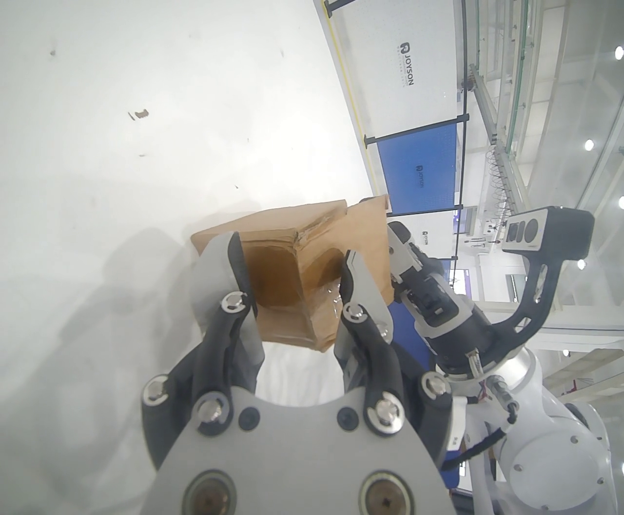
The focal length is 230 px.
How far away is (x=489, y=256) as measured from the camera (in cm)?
574.3

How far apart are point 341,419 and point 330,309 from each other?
0.074 metres

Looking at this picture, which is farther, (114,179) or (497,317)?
(497,317)

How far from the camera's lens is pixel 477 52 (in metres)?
3.881

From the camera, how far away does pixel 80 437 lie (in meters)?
0.097

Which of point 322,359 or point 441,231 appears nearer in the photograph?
point 322,359

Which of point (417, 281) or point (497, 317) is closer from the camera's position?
point (417, 281)

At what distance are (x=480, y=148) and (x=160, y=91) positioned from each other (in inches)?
265.31

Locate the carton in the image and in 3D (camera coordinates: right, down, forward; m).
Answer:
(312,244), at (0.005, -0.007, 0.117)

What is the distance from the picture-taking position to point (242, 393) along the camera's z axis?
0.213ft

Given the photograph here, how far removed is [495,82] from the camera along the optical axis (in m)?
4.278

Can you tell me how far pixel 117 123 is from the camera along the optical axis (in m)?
0.115

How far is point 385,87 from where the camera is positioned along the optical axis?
2551 millimetres

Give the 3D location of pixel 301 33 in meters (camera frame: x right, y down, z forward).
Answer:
(-0.003, -0.297, 0.294)

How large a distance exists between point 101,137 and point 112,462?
0.535 feet

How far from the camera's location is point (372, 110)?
2806mm

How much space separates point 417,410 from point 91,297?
0.465 ft

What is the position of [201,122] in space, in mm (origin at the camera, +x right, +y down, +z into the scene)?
(-72, -95, 161)
